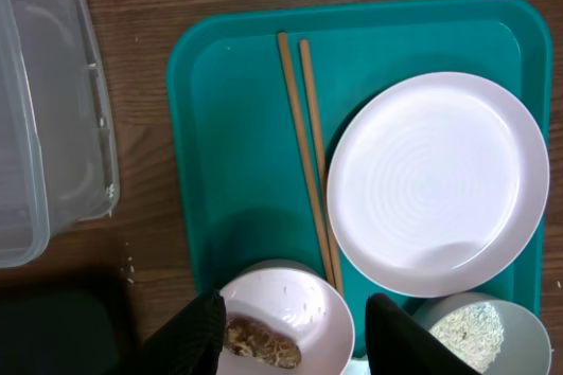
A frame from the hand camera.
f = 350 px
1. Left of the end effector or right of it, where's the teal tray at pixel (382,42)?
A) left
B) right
B
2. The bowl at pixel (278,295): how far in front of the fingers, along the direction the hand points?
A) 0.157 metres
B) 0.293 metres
A
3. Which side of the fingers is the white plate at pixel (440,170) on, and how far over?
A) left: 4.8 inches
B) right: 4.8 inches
B
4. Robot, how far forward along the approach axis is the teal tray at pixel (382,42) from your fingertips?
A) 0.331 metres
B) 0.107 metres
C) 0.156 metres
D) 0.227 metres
D
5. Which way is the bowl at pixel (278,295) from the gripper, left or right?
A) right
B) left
B
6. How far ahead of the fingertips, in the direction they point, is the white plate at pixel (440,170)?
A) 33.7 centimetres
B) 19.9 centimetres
B
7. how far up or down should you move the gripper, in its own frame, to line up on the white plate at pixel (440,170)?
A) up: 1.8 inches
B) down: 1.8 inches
B
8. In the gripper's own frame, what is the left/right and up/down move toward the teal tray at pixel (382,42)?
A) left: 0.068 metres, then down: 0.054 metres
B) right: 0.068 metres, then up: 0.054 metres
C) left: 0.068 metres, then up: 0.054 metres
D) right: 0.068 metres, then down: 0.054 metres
B
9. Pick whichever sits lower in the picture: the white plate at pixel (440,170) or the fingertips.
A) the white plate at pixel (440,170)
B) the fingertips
B
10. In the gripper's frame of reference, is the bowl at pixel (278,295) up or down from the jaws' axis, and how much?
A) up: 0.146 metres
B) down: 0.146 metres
B
